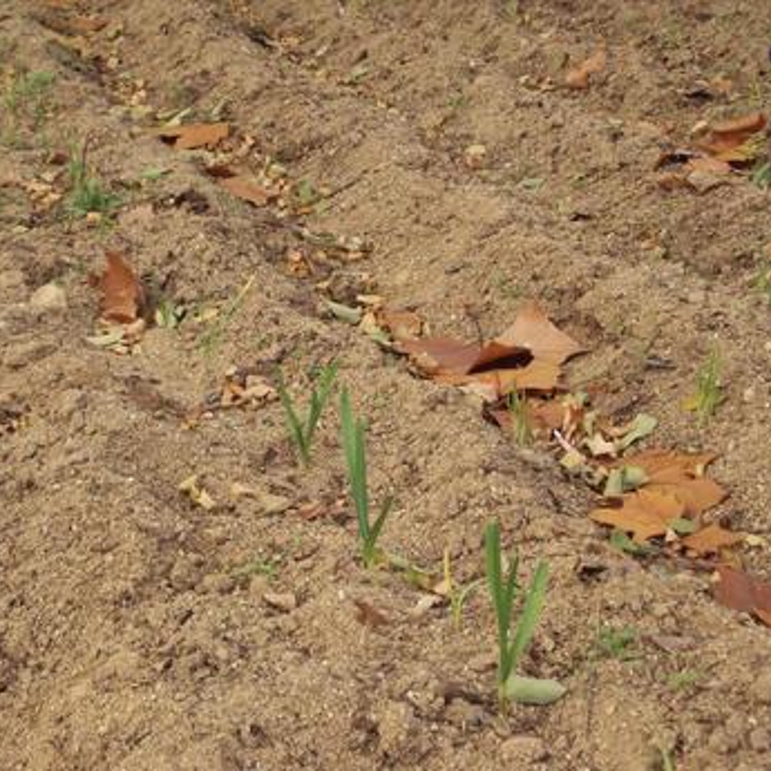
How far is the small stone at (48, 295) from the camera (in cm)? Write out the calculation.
Opposite edges: (29, 299), (67, 299)
Physical size ≈ 8.1 cm
Size in the image = 67 - 29 = 38 px
Focal length ≈ 1300 px
Distance from the camera = focal length · physical size / size in the image = 1300 · 8.1 / 38 = 277.1 cm
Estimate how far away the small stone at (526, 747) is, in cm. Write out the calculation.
Opposite edges: (500, 745), (547, 751)
Physical size ≈ 6.1 cm
Size in the image = √((547 - 500)² + (751 - 745)²) = 47 px
Distance from the camera = focal length · physical size / size in the image = 1300 · 6.1 / 47 = 168.7 cm
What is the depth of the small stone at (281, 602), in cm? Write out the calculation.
Opposite edges: (263, 601), (297, 601)
Physical size ≈ 5.2 cm
Size in the image = 297 - 263 = 34 px
Distance from the camera = focal length · physical size / size in the image = 1300 · 5.2 / 34 = 198.8 cm
